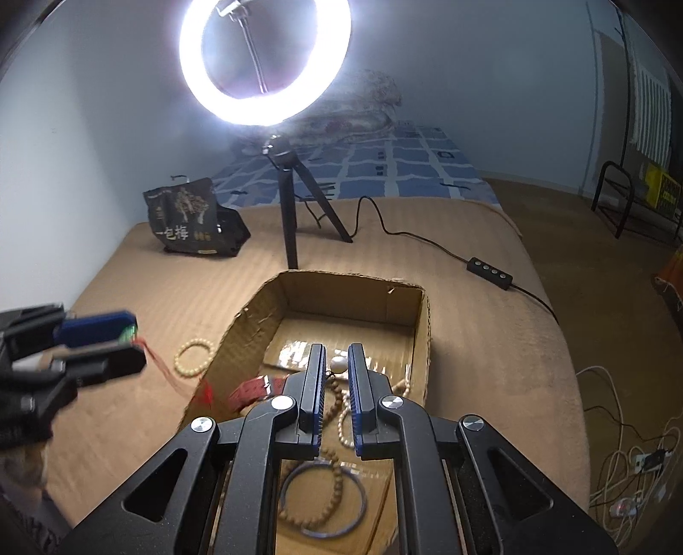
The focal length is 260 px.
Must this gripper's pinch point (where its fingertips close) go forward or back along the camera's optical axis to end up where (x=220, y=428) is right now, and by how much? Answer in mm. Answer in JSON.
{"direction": "back", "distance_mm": 60}

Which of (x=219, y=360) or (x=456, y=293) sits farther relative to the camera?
(x=456, y=293)

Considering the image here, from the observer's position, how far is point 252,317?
0.851 feet

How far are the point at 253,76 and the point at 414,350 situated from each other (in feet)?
1.215

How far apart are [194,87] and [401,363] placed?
453 mm

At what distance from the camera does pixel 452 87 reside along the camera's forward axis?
3.445 ft

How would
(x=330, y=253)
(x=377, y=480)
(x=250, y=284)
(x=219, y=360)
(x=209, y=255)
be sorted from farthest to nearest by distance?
(x=209, y=255) → (x=330, y=253) → (x=250, y=284) → (x=219, y=360) → (x=377, y=480)

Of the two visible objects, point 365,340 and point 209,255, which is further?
point 209,255

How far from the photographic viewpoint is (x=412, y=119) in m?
1.238

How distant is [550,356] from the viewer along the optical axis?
21.9 cm

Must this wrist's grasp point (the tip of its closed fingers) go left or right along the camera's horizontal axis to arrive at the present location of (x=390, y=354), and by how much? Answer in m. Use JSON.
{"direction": "right", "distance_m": 0.053}

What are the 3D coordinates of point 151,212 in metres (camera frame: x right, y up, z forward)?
(-0.394, 0.153, 0.446)

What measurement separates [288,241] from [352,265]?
0.323ft

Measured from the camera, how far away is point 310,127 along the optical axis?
0.948 m

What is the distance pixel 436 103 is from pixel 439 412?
5.040 feet

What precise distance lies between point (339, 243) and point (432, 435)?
0.379 metres

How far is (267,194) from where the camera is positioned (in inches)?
25.72

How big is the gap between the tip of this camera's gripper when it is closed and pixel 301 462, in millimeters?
128

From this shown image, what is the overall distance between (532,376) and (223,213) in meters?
0.490

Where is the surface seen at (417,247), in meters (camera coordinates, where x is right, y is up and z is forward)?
(0.125, 0.056, 0.389)

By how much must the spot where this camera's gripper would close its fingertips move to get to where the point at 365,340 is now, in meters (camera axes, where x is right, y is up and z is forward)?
(0.029, -0.023, 0.142)

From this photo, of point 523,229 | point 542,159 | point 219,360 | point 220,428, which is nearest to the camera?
point 220,428

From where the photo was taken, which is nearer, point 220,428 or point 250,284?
point 220,428

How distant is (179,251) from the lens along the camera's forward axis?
47.6cm

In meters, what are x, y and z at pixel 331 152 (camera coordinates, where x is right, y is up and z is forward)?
(-0.017, 0.486, 0.890)

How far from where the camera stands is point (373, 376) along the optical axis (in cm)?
9.6

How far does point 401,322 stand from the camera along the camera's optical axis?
0.273 m
